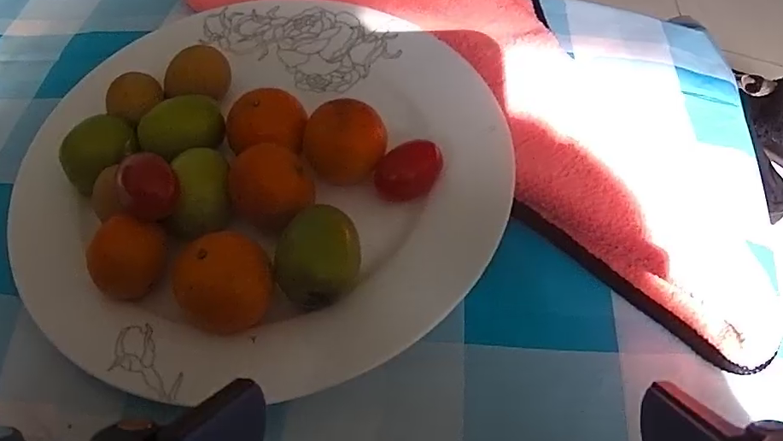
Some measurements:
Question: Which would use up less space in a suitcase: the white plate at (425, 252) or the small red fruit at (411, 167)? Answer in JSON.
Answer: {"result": "the small red fruit"}

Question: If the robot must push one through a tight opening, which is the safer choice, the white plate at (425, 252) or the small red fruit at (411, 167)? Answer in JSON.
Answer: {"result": "the small red fruit"}

